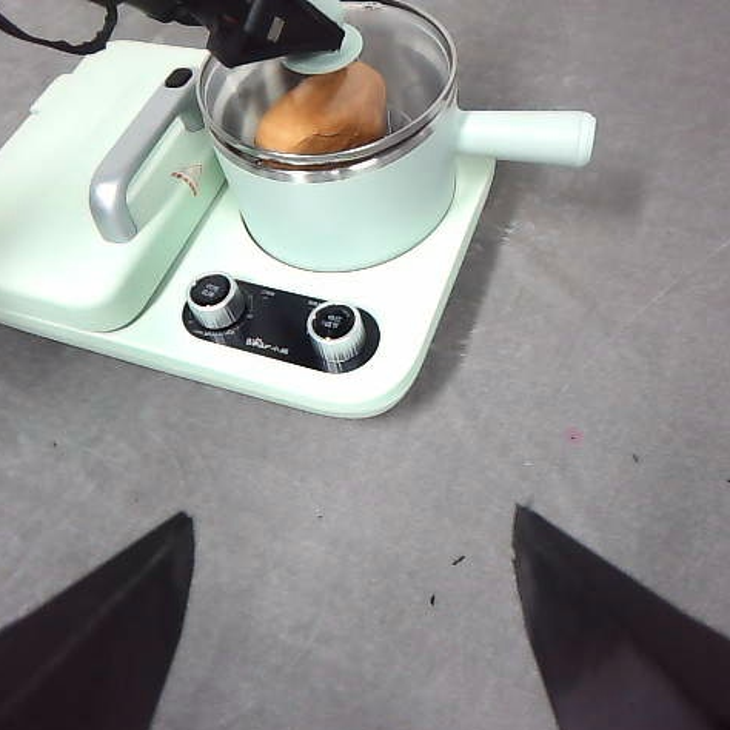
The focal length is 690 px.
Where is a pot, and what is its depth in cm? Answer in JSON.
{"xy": [353, 208], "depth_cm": 40.8}
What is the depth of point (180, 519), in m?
0.120
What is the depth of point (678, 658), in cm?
7.5
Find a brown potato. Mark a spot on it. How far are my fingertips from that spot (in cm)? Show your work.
Where the fingertips would meet: pixel (355, 533), depth ≈ 12.3 cm
Brown potato: pixel (331, 111), depth ≈ 41.9 cm
Ahead = object depth − fingertip depth = 41.9 − 12.3 = 29.6 cm
Right of the fingertips ≈ -1.2 cm
Down from the fingertips ≈ -18.4 cm
Total distance = √(ahead² + right² + down²) = √(29.6² + (-1.2)² + (-18.4)²) = 34.9 cm
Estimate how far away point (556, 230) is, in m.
0.519
